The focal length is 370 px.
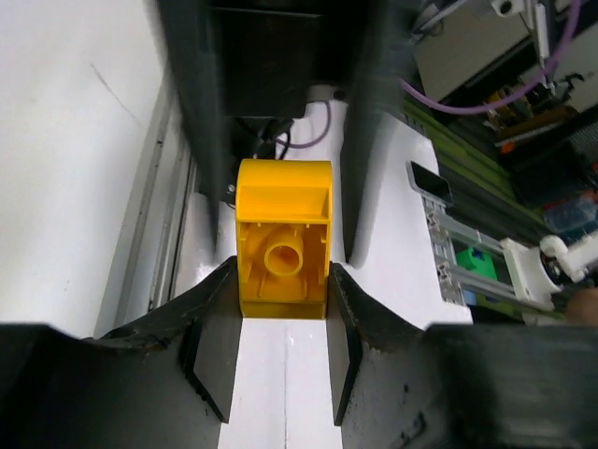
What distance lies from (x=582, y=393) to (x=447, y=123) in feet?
12.406

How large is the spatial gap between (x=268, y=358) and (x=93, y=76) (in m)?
0.408

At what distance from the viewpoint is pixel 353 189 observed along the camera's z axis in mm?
124

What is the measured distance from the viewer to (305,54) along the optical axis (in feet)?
0.480

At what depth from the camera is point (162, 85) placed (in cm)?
51.2

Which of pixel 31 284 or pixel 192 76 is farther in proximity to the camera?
pixel 31 284

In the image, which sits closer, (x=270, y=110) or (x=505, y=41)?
(x=270, y=110)

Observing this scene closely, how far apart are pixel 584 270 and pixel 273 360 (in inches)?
30.45

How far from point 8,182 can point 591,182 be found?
4323mm

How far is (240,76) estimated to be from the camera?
0.499ft

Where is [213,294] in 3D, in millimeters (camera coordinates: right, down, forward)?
(-24, 18, 102)

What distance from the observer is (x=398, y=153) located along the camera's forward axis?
847 mm

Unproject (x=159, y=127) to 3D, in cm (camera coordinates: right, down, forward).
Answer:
(-18.4, -13.2, 48.1)

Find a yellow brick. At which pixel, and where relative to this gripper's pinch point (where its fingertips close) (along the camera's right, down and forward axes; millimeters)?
(282, 234), offset (0, -14, -23)

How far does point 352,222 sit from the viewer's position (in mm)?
126

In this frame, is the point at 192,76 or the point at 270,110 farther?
the point at 270,110

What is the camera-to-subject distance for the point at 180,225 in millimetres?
448

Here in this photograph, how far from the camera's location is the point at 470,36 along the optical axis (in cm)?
303.5
